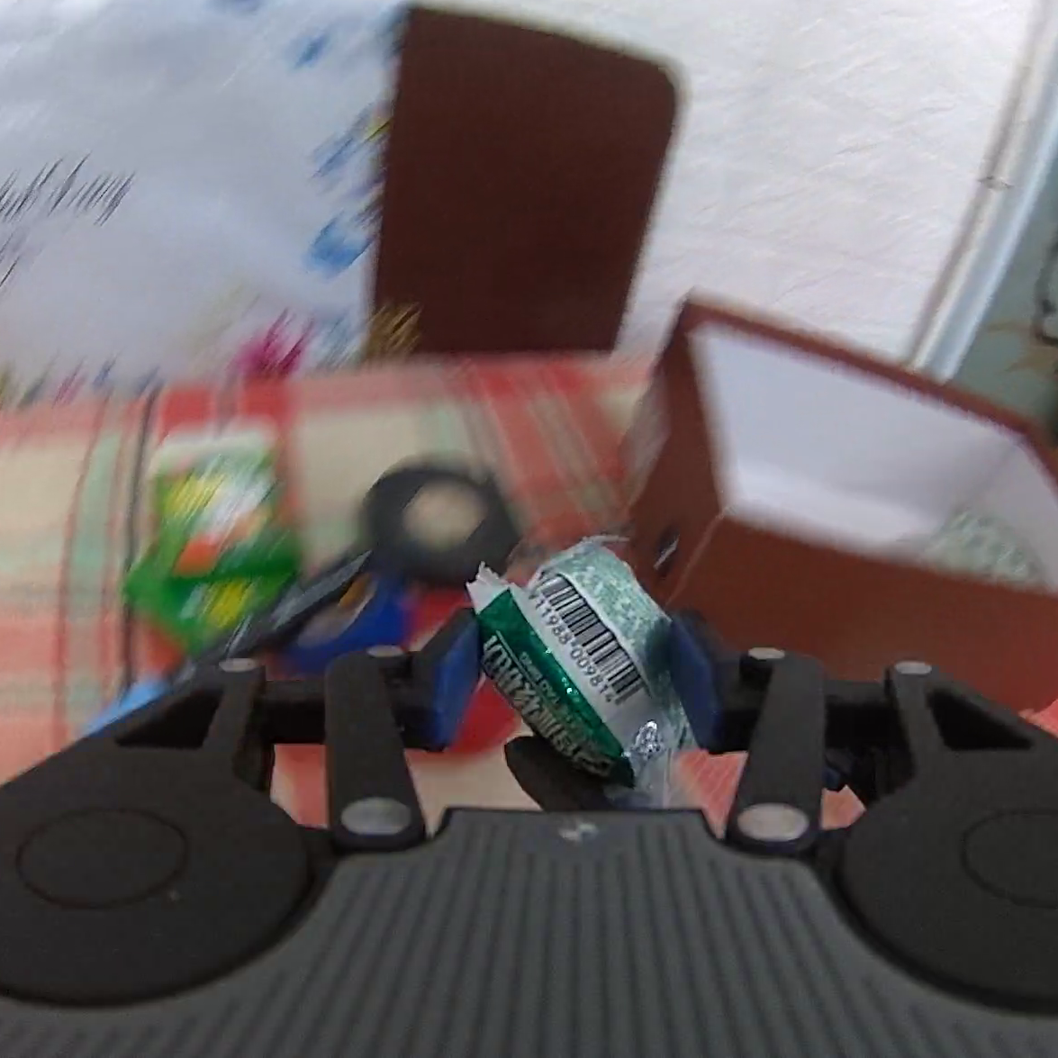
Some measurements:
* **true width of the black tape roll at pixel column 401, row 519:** 7.3 centimeters.
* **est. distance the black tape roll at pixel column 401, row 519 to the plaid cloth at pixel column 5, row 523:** 20.4 centimeters.
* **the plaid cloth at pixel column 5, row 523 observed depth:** 23.7 centimeters.
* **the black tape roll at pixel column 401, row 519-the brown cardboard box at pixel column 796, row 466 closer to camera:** The black tape roll.
